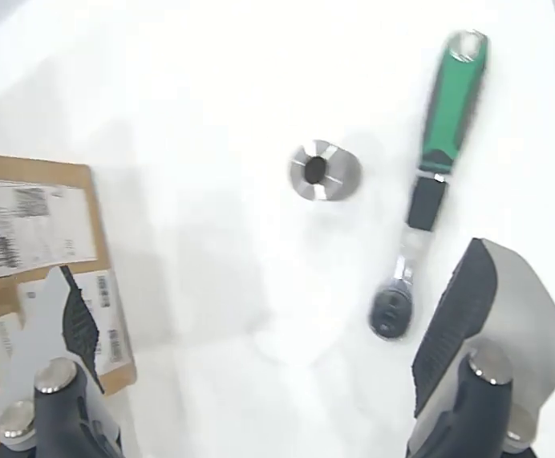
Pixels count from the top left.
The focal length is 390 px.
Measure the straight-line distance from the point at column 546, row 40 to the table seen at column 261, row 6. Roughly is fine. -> 208 millimetres.
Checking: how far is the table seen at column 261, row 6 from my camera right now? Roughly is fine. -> 312 millimetres.
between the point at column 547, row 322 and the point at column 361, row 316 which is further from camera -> The point at column 361, row 316.
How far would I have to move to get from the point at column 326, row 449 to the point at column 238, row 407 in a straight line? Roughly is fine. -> 86 millimetres.
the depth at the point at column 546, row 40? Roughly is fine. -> 229 millimetres.
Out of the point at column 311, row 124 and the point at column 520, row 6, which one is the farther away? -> The point at column 311, row 124.
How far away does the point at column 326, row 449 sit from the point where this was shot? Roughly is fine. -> 312 millimetres.
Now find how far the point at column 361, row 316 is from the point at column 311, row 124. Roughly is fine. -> 152 millimetres.
